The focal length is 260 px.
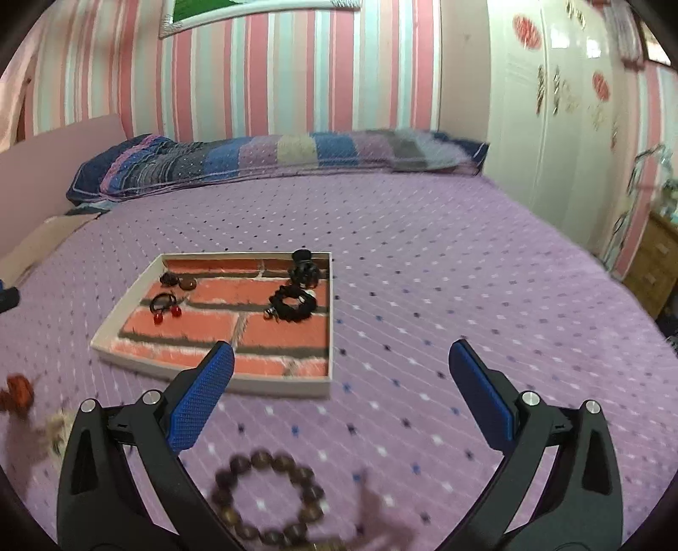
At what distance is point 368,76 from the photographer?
4.294ft

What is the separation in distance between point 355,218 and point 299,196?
24.9 cm

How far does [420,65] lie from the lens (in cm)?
125.8

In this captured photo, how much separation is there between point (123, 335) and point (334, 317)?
1.076 ft

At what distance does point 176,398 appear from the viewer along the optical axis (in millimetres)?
64

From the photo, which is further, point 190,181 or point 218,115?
point 218,115

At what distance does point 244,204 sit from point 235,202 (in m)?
0.05

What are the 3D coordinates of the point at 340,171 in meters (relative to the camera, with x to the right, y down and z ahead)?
(0.010, -0.399, 1.015)

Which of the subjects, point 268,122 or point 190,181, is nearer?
point 190,181

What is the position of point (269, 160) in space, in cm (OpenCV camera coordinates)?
(-28.1, -44.8, 98.1)

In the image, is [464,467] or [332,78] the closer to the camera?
[464,467]

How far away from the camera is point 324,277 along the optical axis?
0.42 metres

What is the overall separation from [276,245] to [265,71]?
1427 millimetres

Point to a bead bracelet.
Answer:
(267, 496)

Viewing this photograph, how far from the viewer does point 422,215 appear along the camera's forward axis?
654 millimetres

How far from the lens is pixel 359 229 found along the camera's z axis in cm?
57.3

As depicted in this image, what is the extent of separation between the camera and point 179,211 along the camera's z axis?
28.41 inches

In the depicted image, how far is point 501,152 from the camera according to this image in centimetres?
102.8
